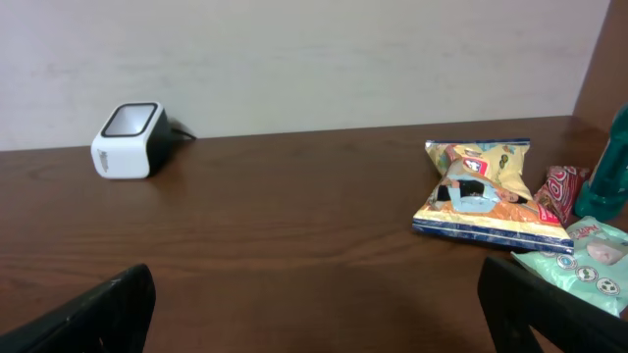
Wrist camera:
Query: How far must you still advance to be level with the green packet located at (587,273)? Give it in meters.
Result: 0.136 meters.
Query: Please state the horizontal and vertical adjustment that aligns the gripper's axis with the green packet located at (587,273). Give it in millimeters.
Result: 230 millimeters right, 113 millimeters down.
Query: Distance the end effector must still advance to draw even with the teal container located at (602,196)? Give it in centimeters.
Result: 23.4 centimeters.
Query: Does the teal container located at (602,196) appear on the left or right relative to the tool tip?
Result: Right.
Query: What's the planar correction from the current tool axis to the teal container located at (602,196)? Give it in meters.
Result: 0.317 meters right, 0.093 meters down.
